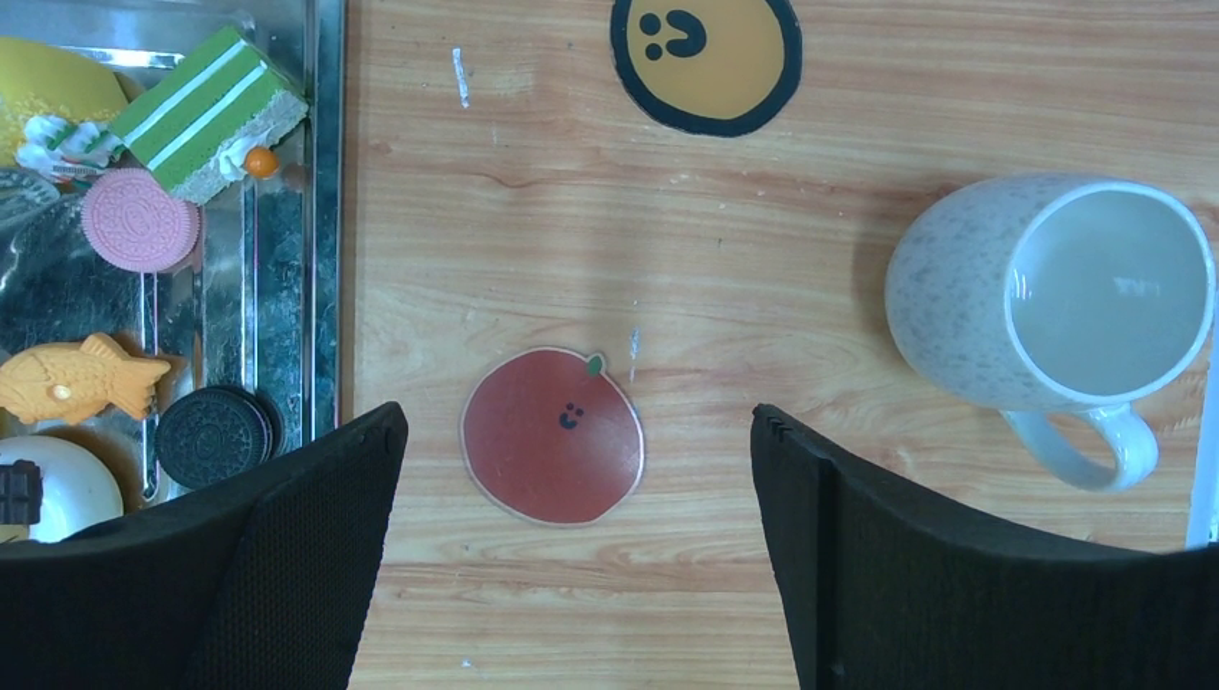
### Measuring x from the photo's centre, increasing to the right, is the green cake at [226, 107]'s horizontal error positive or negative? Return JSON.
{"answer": "negative"}

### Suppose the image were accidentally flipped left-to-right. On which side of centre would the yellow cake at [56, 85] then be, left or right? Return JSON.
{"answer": "right"}

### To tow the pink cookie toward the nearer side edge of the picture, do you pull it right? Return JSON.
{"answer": "no"}

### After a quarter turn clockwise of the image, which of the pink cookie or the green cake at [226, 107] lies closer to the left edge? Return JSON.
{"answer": "the pink cookie"}

